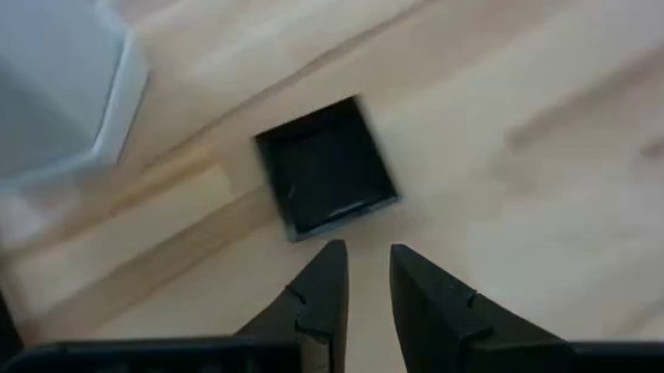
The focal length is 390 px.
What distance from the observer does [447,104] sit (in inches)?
8.79

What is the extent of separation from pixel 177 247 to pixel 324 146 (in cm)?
10.5

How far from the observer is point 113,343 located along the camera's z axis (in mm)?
36

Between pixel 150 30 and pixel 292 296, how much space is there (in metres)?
0.238

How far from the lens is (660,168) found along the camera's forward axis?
0.681 ft

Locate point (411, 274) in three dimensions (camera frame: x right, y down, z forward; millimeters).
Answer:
(17, 19, 84)

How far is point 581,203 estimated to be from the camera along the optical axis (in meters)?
0.209

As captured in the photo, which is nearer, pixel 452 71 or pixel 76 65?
pixel 76 65

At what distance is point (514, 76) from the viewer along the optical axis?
0.727ft

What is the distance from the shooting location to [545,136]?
0.216 metres

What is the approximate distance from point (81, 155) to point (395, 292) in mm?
201

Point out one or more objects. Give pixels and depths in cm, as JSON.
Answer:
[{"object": "small glossy dark square plate", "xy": [327, 168], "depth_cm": 20.9}]

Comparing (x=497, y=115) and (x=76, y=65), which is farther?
(x=497, y=115)

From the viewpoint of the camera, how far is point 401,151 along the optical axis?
222 mm

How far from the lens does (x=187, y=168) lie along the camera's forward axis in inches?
9.18

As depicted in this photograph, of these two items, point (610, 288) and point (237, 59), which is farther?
point (237, 59)

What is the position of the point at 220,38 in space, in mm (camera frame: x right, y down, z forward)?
(-69, -92, 242)

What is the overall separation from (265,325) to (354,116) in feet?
0.530
